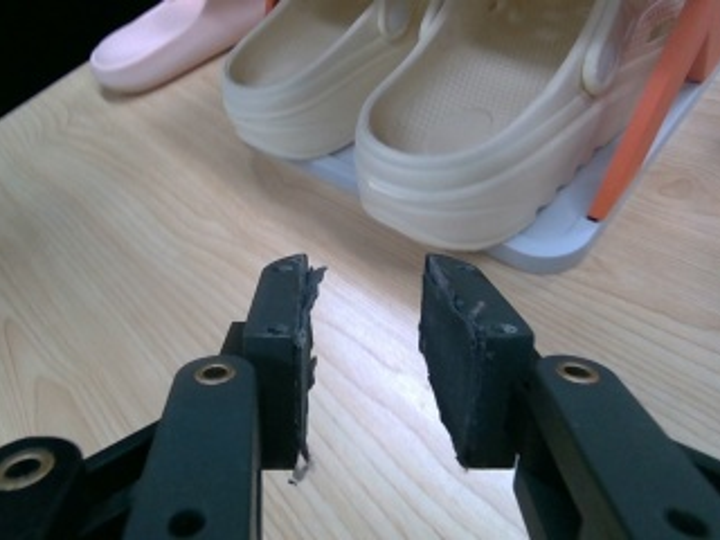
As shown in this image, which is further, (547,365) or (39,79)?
(39,79)

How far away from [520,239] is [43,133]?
409mm

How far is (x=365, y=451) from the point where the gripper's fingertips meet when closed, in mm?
107

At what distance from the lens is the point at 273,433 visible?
0.078 meters

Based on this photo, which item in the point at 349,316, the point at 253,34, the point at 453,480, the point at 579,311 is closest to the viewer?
the point at 453,480

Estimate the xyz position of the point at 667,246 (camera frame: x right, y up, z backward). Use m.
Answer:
(0.134, 0.010, -0.223)

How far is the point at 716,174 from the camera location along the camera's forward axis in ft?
0.788

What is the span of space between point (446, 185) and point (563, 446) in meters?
0.144

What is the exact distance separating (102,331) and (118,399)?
0.154 feet

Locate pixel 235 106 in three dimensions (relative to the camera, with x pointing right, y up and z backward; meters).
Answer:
(-0.071, 0.092, -0.271)

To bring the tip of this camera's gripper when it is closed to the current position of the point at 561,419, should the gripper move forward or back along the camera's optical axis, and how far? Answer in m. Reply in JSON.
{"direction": "back", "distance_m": 0.049}

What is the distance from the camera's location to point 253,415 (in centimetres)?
6.2

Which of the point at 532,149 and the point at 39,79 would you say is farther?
the point at 39,79

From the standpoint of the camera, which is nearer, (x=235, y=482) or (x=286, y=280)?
(x=235, y=482)

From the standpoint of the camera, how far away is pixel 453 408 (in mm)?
88

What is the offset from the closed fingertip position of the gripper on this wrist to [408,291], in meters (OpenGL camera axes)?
(0.021, -0.004, -0.124)

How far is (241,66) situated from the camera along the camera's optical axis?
286 millimetres

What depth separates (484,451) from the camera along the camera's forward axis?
0.081 metres

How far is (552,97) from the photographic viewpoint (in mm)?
197

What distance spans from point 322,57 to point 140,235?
0.158 m

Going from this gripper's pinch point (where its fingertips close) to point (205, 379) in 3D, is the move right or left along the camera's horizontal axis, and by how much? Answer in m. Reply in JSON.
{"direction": "left", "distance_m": 0.023}

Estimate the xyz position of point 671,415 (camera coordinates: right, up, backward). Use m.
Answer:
(0.112, -0.052, -0.183)

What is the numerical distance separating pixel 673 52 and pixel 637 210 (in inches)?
2.82

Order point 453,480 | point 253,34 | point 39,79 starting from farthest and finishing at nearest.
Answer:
point 39,79 > point 253,34 > point 453,480

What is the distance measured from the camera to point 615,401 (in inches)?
2.64

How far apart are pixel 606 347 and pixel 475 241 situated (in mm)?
67

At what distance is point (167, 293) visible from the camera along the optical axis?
26.8 cm
